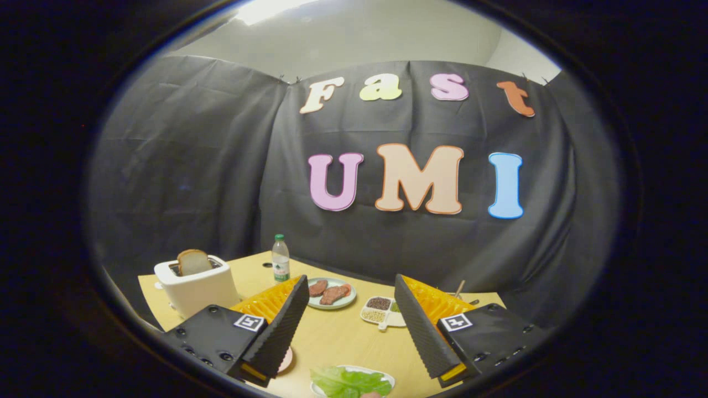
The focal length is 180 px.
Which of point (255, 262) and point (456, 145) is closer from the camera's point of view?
point (456, 145)

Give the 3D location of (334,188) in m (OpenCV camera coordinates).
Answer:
(-0.105, -0.088, 0.786)

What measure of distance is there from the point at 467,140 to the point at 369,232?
22.88 inches

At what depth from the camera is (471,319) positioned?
5.8cm

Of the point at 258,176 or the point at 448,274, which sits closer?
the point at 448,274

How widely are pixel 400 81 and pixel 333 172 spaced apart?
1.943ft

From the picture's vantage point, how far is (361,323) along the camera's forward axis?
16.01 inches

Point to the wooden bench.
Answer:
(332,338)

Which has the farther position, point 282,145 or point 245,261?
point 282,145

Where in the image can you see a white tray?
(388, 378)

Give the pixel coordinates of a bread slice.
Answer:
[194, 261]

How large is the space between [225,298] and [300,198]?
2.115 feet

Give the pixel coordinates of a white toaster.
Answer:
[197, 287]

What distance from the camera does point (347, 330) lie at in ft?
1.229

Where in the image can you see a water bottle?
[281,258]

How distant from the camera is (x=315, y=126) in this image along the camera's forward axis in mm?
818

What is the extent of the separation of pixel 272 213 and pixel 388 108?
85.7cm

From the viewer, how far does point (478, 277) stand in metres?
0.559

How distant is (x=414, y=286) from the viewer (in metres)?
0.117

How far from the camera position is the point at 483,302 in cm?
46.3

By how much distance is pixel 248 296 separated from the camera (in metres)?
0.444

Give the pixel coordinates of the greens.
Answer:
[345, 381]

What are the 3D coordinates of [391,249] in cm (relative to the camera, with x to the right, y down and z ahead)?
(13.0, 20.0, 70.2)
